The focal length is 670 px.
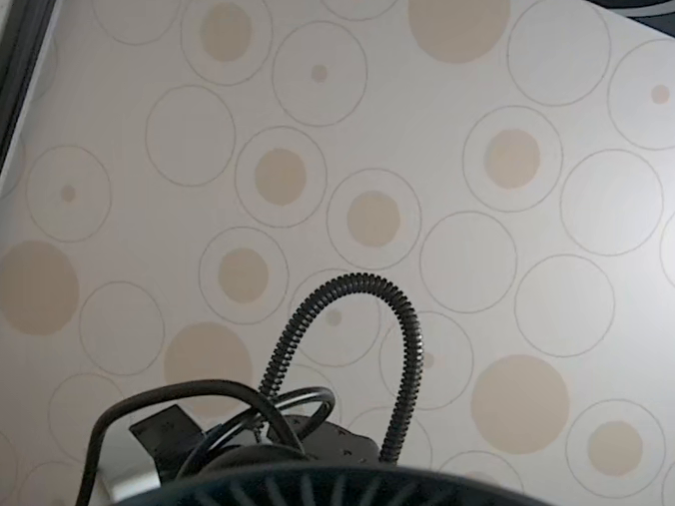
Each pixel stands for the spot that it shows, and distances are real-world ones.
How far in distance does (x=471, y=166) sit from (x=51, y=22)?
496 millimetres

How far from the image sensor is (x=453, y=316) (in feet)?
2.437

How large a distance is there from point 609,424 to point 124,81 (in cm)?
64.9

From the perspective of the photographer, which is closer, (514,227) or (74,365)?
(514,227)

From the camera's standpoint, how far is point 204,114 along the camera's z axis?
0.760 metres

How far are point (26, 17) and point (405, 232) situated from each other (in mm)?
471

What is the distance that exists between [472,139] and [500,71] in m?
0.071

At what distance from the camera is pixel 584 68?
716 millimetres

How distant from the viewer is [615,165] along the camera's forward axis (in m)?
0.719

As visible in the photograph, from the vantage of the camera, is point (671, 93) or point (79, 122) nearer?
point (671, 93)

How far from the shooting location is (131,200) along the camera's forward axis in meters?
0.773

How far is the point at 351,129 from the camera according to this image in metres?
0.744

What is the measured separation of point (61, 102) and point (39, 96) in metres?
0.027

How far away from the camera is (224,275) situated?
766 millimetres

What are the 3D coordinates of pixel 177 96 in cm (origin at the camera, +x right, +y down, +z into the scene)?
(-18.1, -16.2, 76.2)

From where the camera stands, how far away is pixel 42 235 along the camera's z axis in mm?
785

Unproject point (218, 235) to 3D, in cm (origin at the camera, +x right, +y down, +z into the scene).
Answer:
(-13.7, -1.7, 76.5)

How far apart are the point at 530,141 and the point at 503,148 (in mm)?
29

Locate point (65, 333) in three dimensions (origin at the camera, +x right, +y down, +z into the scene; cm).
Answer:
(-32.3, 9.2, 78.7)

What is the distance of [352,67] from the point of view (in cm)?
74.0
